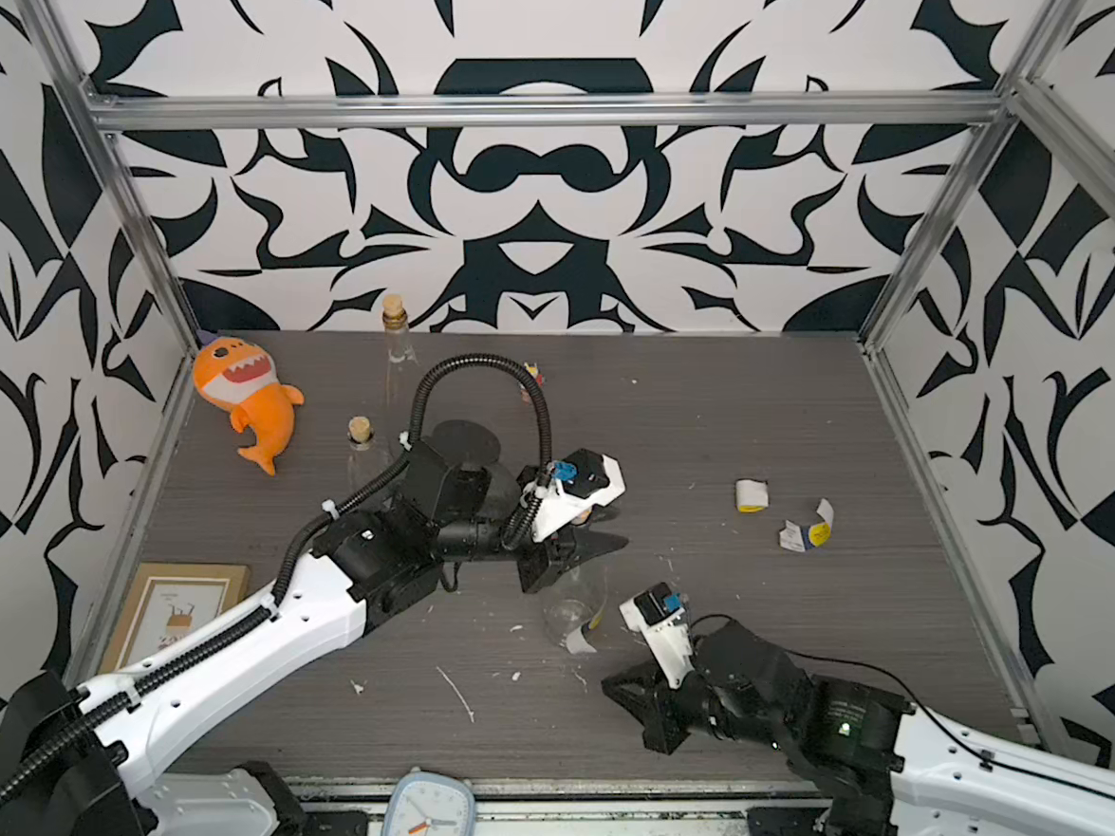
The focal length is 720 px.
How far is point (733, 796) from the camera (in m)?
0.805
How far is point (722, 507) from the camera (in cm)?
102.3
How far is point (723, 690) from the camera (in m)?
0.598
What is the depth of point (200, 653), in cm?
44.9
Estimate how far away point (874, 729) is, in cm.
57.1
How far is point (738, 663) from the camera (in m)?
0.592
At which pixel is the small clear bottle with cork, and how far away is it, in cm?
(361, 429), 76.5 cm
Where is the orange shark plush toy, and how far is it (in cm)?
(256, 402), 106.1 cm
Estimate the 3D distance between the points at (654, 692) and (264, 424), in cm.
67.8
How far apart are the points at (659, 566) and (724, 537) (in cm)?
10.5
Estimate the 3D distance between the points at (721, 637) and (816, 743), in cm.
10.7
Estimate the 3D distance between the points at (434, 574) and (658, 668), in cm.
26.7
